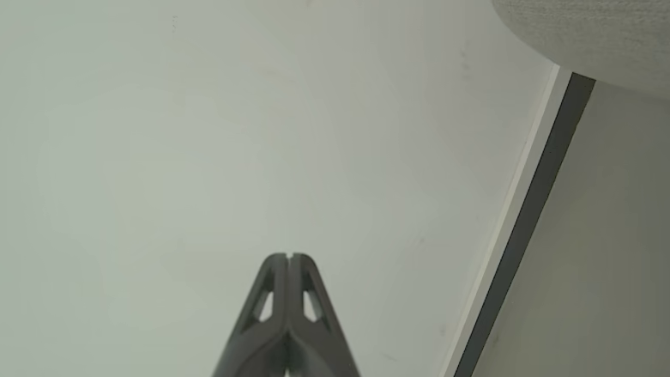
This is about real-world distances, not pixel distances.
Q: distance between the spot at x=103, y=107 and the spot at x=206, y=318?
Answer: About 0.396 meters apart.
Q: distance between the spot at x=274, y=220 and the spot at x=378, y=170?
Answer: About 0.183 meters apart.
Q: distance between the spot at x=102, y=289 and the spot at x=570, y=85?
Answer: About 0.811 meters apart.
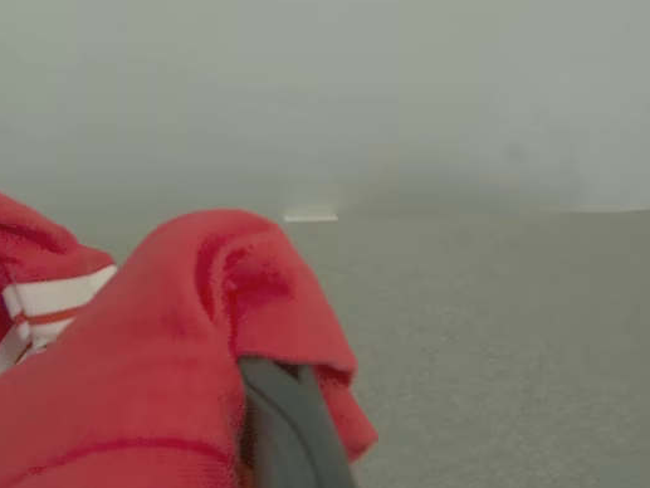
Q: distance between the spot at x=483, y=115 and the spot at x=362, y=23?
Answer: About 0.191 meters apart.
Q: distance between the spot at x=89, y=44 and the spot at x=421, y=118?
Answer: About 0.339 meters apart.
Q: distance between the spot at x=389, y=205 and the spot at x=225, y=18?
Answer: About 0.302 meters apart.
